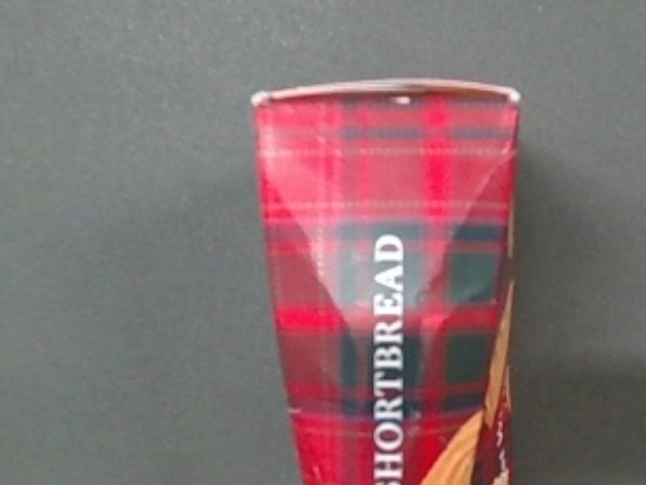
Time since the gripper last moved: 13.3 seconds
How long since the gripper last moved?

13.3 seconds

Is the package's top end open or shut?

Shut

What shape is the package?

It is a long carton that flares out to a wide, flat-edged end.

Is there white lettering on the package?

Yes, there is white lettering on the package.

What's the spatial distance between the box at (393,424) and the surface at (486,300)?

Close to 22 millimeters.

